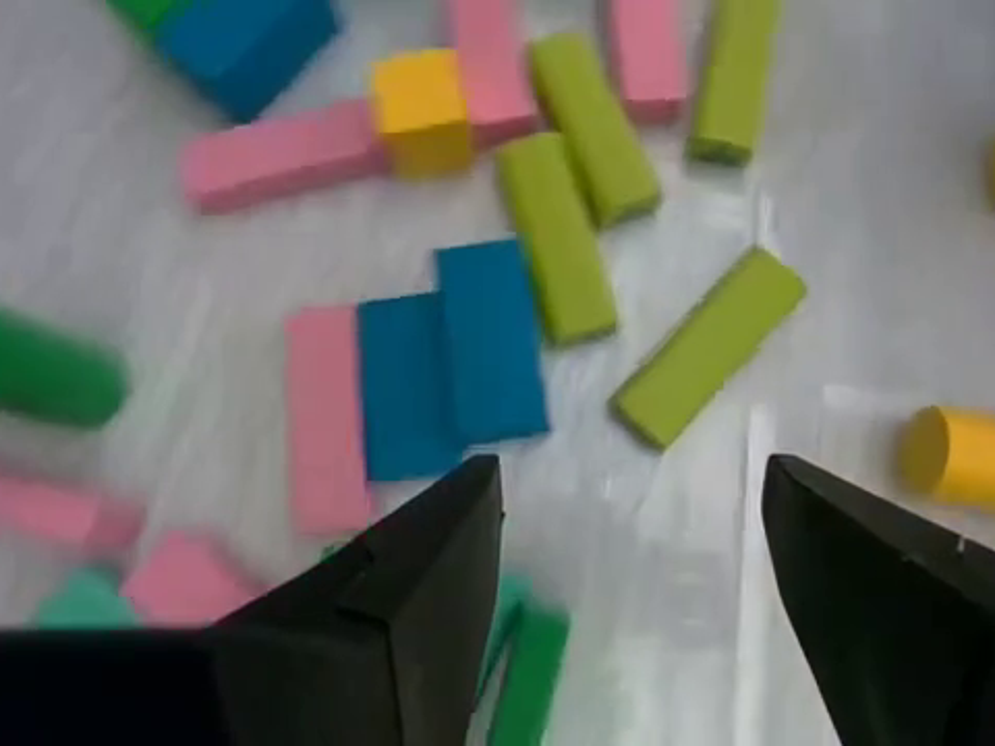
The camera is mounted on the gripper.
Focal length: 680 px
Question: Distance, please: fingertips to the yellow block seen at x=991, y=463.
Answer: 153 millimeters

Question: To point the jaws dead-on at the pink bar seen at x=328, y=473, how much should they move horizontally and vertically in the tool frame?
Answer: left by 87 millimeters, down by 50 millimeters

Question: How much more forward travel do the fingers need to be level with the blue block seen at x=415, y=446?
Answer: 100 millimeters

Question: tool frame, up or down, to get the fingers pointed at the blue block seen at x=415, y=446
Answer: down

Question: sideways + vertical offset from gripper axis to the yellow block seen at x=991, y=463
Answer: right by 119 millimeters, down by 41 millimeters

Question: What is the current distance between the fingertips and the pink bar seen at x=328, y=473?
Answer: 138 millimeters

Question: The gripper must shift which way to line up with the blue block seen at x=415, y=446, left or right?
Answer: left

